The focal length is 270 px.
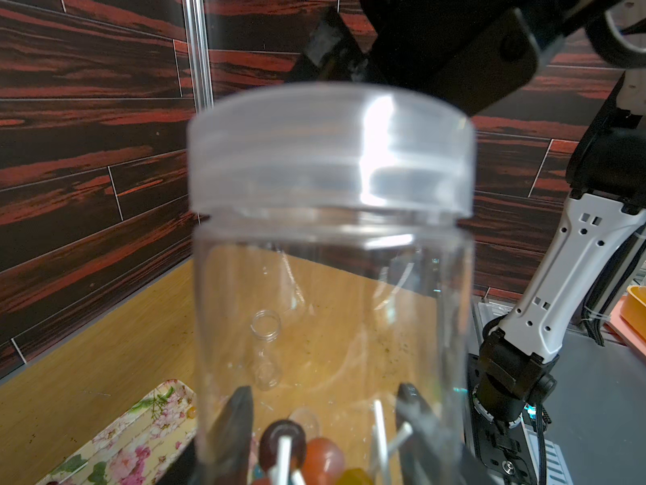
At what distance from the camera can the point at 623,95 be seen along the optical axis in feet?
0.880

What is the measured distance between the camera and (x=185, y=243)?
2.520ft

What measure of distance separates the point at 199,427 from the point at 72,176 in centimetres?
59.9

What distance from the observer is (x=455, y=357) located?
0.284 ft

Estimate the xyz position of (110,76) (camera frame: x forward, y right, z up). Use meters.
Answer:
(0.505, -0.398, 0.290)

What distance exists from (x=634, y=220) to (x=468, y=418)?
1.091 ft

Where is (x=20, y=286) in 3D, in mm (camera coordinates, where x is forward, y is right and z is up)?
(434, -493, -67)

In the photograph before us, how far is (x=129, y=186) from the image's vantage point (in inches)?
22.82

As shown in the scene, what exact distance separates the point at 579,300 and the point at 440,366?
1.208 ft

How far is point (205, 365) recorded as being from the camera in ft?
0.264

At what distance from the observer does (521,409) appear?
1.302ft

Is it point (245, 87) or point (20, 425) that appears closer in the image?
point (20, 425)

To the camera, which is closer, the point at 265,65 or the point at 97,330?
the point at 97,330

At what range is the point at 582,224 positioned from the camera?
30.7 cm

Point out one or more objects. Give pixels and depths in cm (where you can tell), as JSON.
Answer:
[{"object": "lid", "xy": [330, 147]}, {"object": "jar", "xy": [332, 293], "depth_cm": 6.2}]

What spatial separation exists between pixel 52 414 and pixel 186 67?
69.2 cm

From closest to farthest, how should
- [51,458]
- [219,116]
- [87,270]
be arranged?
1. [219,116]
2. [51,458]
3. [87,270]

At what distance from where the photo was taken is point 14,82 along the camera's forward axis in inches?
15.22
